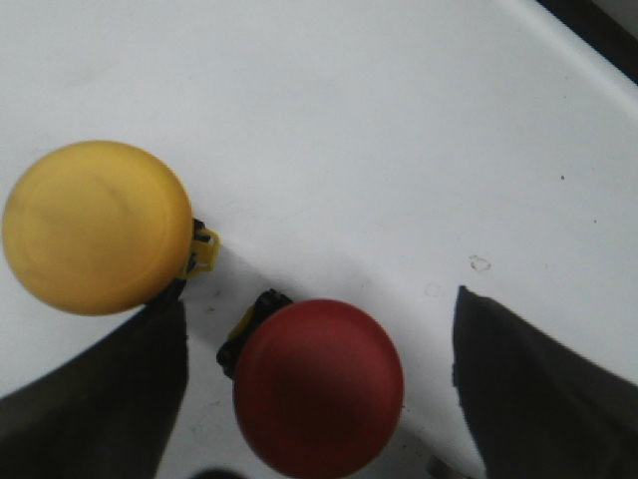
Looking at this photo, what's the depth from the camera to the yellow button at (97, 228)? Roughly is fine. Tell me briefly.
Roughly 11 centimetres.
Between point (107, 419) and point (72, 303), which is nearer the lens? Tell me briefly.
Point (107, 419).
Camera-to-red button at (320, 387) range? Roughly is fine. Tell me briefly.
It's about 11 centimetres away.
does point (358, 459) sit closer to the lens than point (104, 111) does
Yes
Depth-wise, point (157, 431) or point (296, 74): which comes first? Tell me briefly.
Point (157, 431) is closer.
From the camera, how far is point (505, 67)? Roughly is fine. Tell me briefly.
Maybe 22 centimetres.
